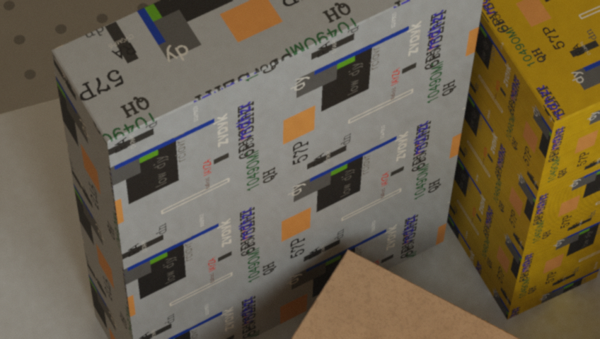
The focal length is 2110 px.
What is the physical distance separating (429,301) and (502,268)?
0.08m

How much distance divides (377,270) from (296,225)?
0.181ft

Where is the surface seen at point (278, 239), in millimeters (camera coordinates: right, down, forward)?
(-12, 38, 1142)

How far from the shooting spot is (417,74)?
106.7cm

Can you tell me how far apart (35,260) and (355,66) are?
316 millimetres

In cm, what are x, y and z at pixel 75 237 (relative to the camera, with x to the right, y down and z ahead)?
(-13.5, 4.1, 126.6)

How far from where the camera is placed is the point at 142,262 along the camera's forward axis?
1077 millimetres

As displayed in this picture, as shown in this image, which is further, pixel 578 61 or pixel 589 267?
pixel 589 267

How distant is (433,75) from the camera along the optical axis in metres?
1.08

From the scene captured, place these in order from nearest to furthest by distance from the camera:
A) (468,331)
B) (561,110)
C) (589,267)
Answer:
(561,110) < (468,331) < (589,267)

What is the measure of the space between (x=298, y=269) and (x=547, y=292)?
0.509 feet

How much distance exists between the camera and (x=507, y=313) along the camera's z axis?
1.24m

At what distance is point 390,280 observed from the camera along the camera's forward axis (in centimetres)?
115.7

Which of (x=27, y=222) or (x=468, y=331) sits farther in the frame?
(x=27, y=222)

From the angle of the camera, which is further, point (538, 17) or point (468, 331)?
point (468, 331)

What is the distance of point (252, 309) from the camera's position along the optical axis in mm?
1201

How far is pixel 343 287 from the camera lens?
3.789 ft

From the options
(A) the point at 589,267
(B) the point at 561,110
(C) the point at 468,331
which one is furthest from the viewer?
(A) the point at 589,267

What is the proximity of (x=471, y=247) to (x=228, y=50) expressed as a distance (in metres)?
0.32

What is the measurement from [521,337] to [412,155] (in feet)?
0.52

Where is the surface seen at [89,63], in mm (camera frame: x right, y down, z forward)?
(-98, -50, 979)

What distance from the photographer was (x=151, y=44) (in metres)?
0.98

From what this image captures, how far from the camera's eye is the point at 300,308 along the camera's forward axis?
4.058 ft
